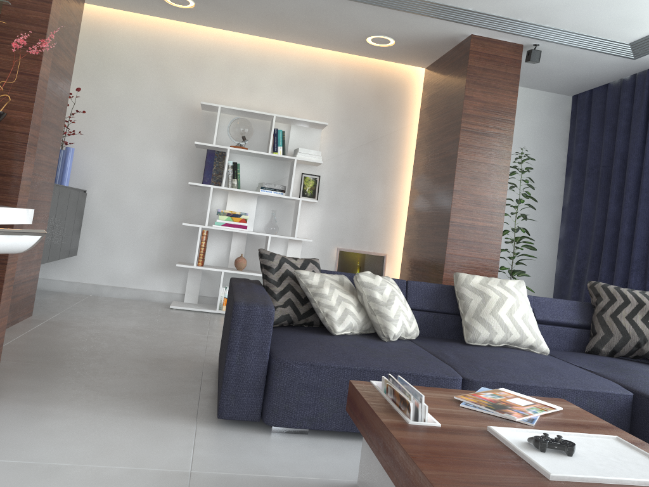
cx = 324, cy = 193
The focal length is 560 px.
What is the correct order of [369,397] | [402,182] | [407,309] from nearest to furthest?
[369,397]
[407,309]
[402,182]

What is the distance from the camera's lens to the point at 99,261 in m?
5.00

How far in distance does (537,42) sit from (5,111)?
3851 millimetres

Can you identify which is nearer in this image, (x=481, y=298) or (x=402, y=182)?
(x=481, y=298)

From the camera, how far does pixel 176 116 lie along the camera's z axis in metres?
5.18

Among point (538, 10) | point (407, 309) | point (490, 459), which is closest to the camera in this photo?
point (490, 459)

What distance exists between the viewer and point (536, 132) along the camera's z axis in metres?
5.69

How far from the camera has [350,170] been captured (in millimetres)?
5455

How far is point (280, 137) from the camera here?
513cm

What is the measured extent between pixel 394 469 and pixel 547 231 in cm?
479

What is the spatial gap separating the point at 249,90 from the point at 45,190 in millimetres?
2178

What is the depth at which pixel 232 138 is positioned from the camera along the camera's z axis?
5.26m

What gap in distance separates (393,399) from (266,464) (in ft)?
1.89

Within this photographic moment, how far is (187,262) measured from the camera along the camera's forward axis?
16.8 ft

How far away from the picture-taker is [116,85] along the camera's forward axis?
510 centimetres

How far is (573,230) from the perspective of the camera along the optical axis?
5494mm

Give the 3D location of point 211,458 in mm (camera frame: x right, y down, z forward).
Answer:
(-390, 913, 1927)

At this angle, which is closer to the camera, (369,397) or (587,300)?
(369,397)

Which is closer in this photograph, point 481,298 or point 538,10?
point 481,298

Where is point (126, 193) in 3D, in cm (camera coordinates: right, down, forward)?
(-179, 0, 507)

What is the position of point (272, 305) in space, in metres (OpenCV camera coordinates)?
(-0.21, 0.47, 2.32)

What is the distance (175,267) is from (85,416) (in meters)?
3.00

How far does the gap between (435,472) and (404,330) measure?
176 centimetres
